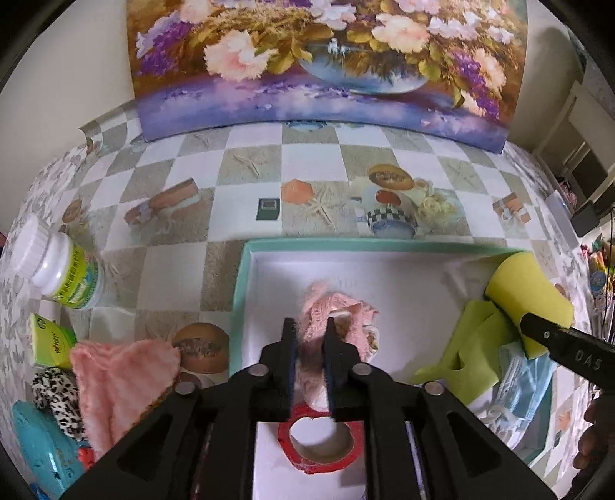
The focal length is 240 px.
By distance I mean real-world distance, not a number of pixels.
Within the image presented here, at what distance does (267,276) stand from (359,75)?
26.3cm

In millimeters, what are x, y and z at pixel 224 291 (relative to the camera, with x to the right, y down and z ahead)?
(-64, 21, 176)

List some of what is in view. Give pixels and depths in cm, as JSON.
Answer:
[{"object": "pink cloth", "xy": [119, 381], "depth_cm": 12.0}, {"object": "pink scrunchie", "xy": [314, 325], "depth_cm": 11.2}, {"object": "teal tray", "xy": [240, 292], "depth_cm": 14.5}]

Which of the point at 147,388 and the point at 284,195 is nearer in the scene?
the point at 147,388

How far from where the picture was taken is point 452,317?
16.9 centimetres

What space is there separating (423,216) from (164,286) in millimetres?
250

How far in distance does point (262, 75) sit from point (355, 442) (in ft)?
1.193

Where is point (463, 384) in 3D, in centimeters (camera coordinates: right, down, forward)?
(12.1, 9.2, 13.5)

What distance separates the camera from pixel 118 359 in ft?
0.413

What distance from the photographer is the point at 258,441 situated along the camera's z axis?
0.129 meters

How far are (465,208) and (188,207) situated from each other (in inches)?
11.76

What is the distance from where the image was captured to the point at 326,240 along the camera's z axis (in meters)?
0.163

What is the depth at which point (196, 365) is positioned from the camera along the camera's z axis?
0.151 meters

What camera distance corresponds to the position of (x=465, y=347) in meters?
0.153

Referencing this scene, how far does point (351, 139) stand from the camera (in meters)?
0.254

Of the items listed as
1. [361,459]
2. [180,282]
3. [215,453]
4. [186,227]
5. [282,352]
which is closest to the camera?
[215,453]

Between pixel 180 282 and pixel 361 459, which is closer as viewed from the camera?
pixel 361 459

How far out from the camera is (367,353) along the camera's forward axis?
0.393ft
